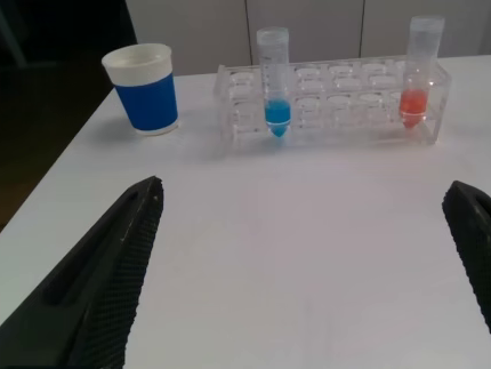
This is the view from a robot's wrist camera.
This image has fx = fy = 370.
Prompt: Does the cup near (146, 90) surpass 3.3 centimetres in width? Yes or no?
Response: yes

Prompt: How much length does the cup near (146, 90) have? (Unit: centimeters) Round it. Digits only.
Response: 11

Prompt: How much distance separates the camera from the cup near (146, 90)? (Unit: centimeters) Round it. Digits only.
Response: 42

